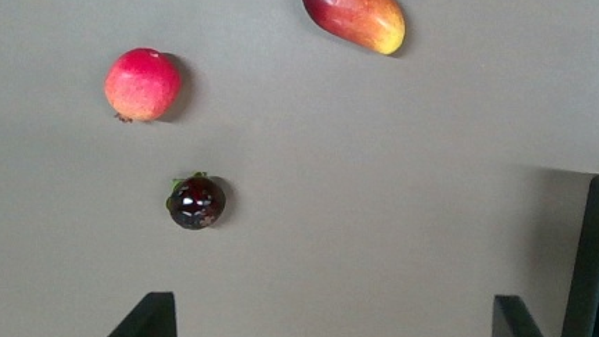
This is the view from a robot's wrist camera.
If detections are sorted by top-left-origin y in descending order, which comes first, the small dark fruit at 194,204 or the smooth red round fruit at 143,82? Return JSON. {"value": "the small dark fruit"}
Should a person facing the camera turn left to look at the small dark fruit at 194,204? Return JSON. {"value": "no"}
